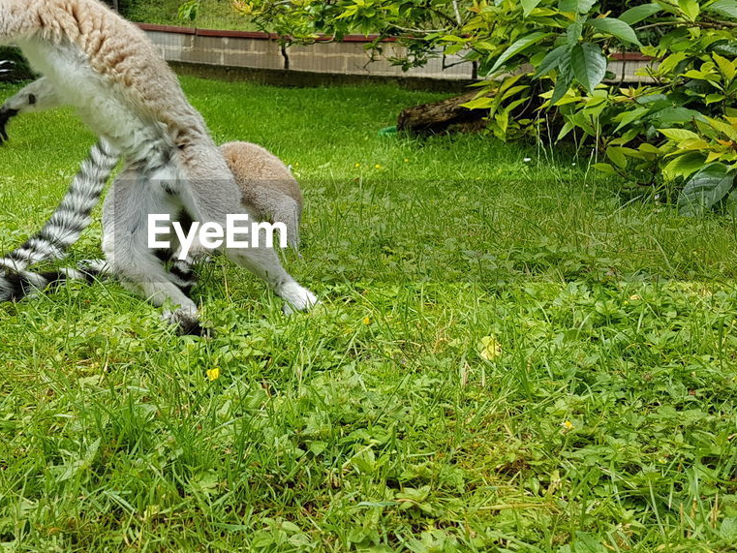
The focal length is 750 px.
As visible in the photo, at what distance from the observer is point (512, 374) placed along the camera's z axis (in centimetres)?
235

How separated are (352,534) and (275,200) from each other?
204cm

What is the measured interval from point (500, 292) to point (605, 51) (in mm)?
1528

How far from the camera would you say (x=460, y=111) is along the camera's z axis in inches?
339

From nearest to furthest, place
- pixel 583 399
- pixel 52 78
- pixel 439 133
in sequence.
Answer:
pixel 583 399 < pixel 52 78 < pixel 439 133

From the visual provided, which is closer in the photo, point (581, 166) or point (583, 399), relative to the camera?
point (583, 399)

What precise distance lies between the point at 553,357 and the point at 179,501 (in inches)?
50.5

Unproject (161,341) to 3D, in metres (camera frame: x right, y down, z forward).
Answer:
(-0.72, 0.22, 2.55)

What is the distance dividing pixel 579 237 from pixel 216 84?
1197cm

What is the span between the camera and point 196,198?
286 centimetres

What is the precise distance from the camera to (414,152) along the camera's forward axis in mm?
7557

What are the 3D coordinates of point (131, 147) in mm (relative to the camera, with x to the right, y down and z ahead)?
(-960, -521, 2927)

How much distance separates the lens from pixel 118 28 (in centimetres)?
283

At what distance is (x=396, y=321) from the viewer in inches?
109

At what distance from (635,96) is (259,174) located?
2.09m

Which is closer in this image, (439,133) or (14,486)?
(14,486)

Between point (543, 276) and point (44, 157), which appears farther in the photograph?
point (44, 157)

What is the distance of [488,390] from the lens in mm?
2308

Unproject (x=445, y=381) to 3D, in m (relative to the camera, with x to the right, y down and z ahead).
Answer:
(0.23, 0.32, 2.34)

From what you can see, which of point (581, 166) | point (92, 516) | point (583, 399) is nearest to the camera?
point (92, 516)

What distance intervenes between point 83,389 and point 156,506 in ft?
1.93

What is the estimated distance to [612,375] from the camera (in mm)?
2413

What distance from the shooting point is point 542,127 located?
824 centimetres
